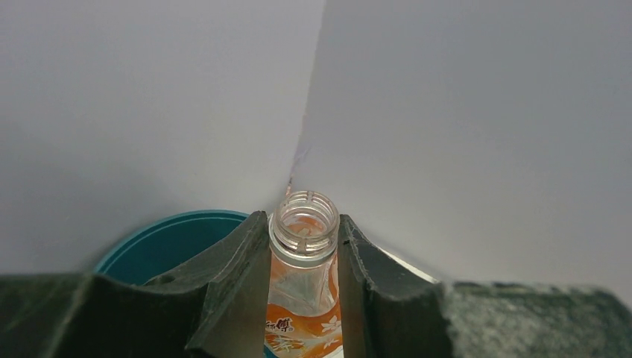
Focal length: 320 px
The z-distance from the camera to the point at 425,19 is 19.3in.
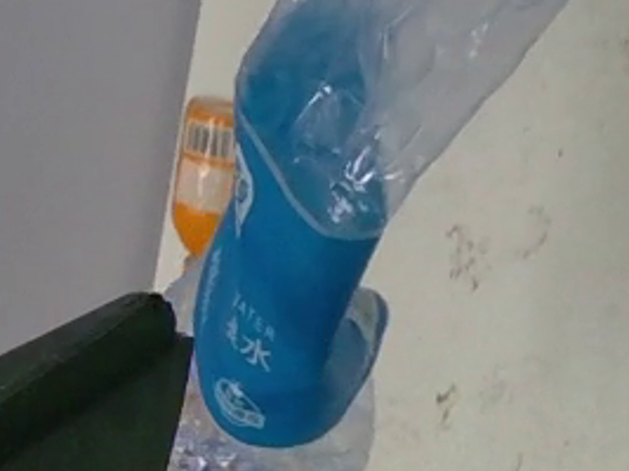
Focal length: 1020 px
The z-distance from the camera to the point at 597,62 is 16.8in.
